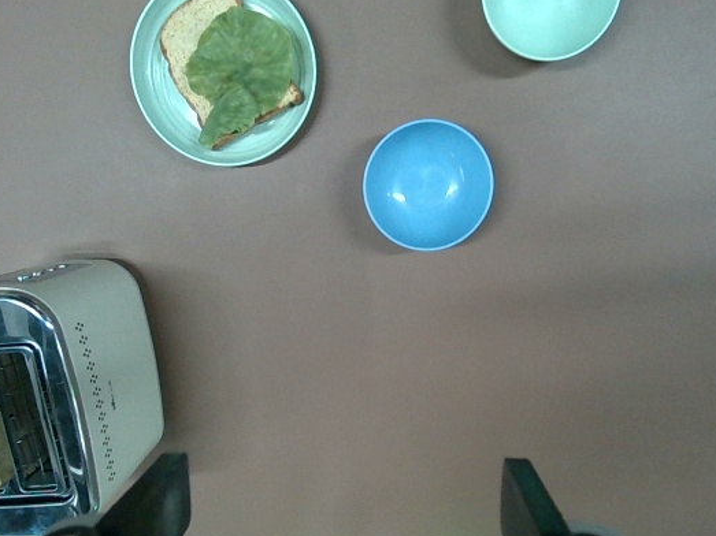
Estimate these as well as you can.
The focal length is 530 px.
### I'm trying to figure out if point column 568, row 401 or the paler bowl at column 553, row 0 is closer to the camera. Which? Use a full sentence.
Looking at point column 568, row 401 and the paler bowl at column 553, row 0, the camera sits closer to the paler bowl at column 553, row 0.

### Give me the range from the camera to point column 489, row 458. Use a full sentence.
The distance between the lens and point column 489, row 458 is 0.659 m.

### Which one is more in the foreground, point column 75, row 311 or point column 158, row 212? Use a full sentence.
Point column 75, row 311 and point column 158, row 212 differ in depth, and the closer of them is point column 75, row 311.

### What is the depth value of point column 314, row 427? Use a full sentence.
From where the picture was taken, point column 314, row 427 is about 0.667 m away.

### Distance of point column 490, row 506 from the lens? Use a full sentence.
By my estimate, point column 490, row 506 is 0.672 m from the camera.

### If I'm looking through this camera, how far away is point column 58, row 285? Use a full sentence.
The z-distance from the camera to point column 58, row 285 is 0.516 m.

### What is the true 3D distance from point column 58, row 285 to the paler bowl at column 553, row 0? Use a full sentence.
The distance from point column 58, row 285 to the paler bowl at column 553, row 0 is 0.573 m.

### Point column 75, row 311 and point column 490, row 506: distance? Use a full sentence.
In the real scene, point column 75, row 311 and point column 490, row 506 are separated by 0.541 m, point to point.

